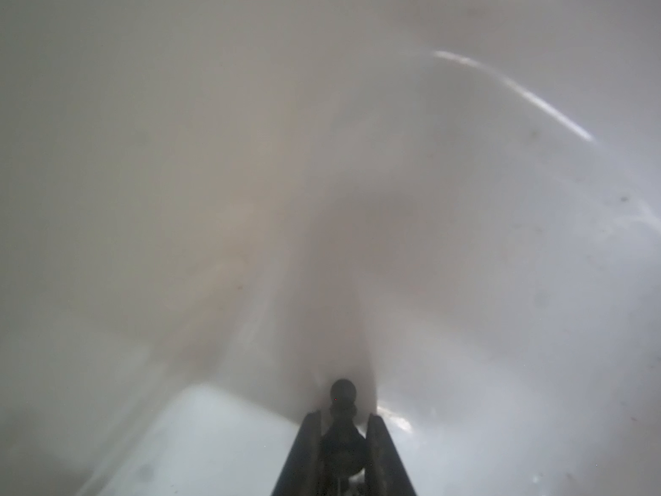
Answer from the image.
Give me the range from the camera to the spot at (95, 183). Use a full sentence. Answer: The range from the camera to the spot at (95, 183) is 7.9 centimetres.
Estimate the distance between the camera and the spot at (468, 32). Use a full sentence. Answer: The camera is separated from the spot at (468, 32) by 6.9 centimetres.
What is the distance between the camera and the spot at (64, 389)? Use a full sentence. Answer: The camera is separated from the spot at (64, 389) by 9.4 centimetres.
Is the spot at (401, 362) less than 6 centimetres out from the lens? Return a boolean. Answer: False
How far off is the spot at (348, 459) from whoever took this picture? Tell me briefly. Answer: The camera depth at the spot at (348, 459) is 7.6 centimetres.
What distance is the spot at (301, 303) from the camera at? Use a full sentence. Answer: The spot at (301, 303) lies at roughly 8.7 centimetres from the camera.
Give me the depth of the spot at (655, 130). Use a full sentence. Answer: In camera coordinates, the spot at (655, 130) has a depth of 7.2 centimetres.
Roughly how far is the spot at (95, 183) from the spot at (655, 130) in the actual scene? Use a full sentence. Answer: The vector from the spot at (95, 183) to the spot at (655, 130) has a length of 14.7 centimetres.
